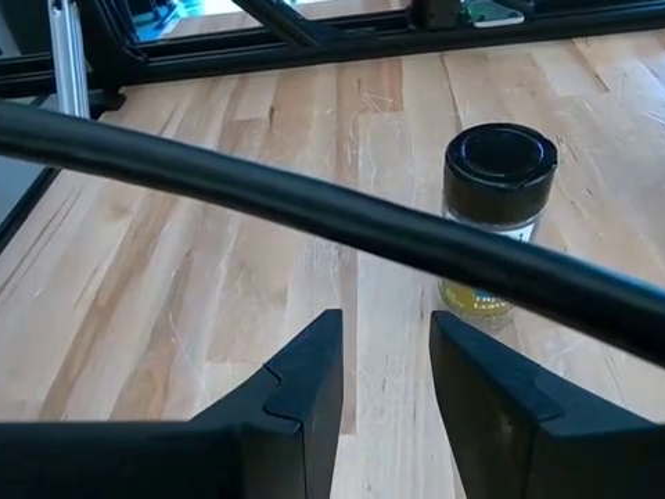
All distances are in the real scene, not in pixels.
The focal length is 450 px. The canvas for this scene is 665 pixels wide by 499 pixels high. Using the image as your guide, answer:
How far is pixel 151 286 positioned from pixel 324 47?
0.312 m

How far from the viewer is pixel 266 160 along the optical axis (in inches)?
14.73

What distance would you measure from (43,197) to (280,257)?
228mm

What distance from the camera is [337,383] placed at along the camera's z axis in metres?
0.088

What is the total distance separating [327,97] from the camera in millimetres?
430

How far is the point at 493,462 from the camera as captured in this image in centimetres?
7.0

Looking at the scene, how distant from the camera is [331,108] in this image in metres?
0.416

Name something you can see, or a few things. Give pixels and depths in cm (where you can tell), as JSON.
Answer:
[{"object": "jar", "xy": [500, 208], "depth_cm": 17.2}, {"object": "black cable", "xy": [312, 208]}]

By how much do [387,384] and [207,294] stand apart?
128 millimetres

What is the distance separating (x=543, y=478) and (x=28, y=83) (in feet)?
2.073

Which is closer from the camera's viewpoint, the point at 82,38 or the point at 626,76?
the point at 626,76

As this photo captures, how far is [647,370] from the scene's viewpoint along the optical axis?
213 millimetres

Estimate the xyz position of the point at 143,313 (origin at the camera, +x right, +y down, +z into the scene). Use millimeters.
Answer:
(-118, 40, 281)

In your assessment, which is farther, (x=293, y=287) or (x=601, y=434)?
(x=293, y=287)

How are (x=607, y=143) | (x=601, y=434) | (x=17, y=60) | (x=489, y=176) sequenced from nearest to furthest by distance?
(x=601, y=434) < (x=489, y=176) < (x=607, y=143) < (x=17, y=60)

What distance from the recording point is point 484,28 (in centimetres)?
44.9

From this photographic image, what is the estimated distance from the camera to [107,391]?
0.247 m

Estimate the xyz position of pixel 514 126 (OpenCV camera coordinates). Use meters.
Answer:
(0.075, -0.050, 0.182)
